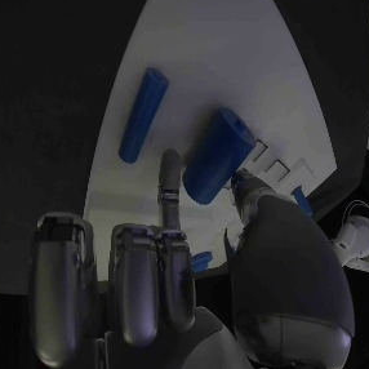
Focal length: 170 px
(1) What is the true length of the thin cylinder at column 145, row 114, not its size in pixels?
a. 2.5 cm
b. 3.6 cm
c. 5.2 cm
Solution: c. 5.2 cm
